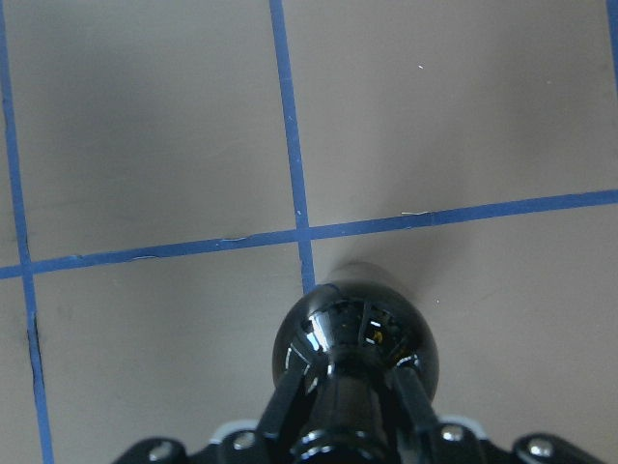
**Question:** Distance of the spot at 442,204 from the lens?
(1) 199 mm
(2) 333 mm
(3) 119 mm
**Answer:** (2)

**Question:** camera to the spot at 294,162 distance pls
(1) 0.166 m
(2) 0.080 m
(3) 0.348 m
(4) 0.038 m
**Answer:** (3)

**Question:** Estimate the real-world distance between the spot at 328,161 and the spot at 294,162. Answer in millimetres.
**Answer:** 26 mm

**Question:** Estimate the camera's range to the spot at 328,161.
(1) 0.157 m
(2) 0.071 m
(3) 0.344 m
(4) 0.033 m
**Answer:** (3)

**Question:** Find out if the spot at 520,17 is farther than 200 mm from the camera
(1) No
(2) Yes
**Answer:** (2)

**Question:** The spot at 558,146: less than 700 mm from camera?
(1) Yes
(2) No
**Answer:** (1)

